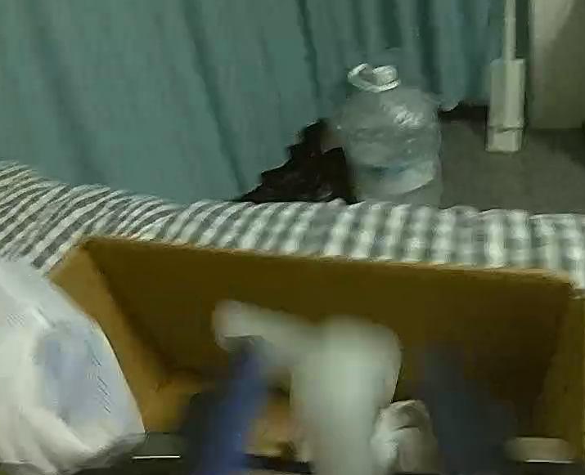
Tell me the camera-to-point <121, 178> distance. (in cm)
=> 113 centimetres
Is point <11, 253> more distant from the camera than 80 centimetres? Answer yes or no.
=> no
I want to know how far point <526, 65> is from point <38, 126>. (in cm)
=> 165 centimetres
